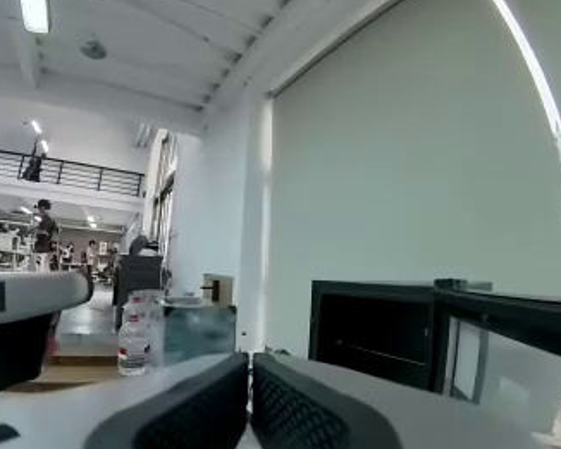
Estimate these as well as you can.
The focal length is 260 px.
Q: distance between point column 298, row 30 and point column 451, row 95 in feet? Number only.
4.0
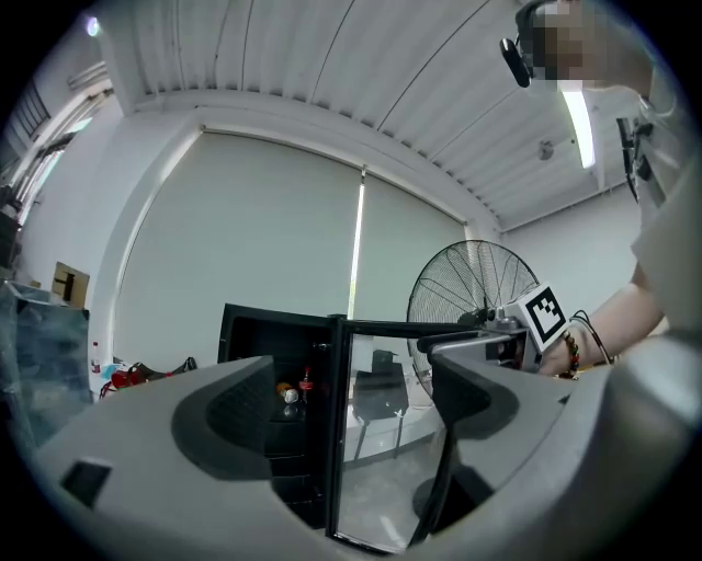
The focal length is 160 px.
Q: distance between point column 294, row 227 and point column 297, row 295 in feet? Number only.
1.7
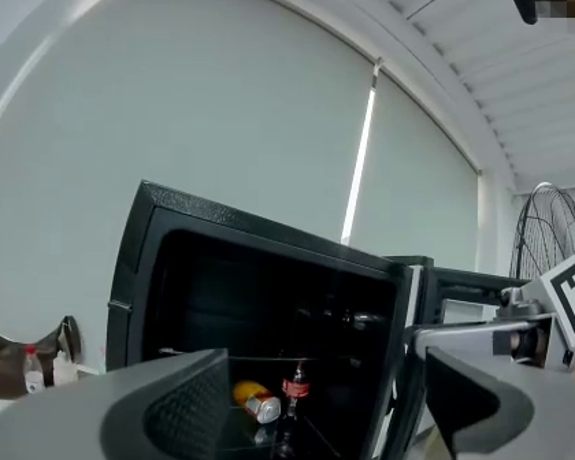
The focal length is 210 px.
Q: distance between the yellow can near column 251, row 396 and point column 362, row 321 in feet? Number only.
1.0
